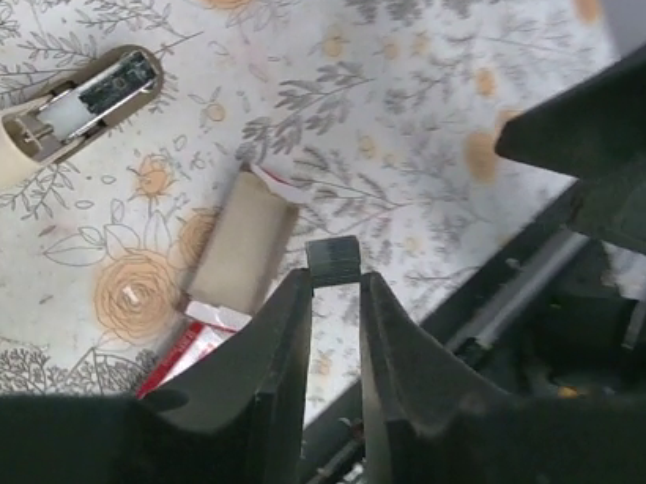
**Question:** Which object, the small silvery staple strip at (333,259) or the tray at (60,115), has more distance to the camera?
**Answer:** the tray

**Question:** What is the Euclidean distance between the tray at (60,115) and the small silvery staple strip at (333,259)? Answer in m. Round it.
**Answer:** about 0.15 m

